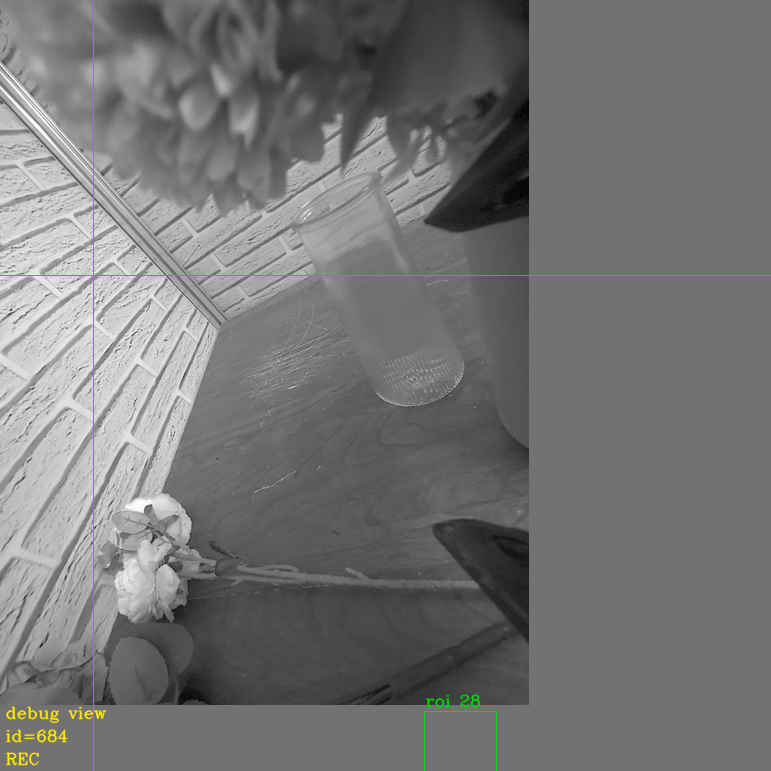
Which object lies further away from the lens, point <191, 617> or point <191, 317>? point <191, 317>
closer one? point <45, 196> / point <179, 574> point <179, 574>
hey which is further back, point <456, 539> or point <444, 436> point <444, 436>
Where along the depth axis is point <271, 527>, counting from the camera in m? about 0.281 m
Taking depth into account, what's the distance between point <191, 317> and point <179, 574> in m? about 0.573 m
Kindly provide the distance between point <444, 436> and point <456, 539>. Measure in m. about 0.205 m
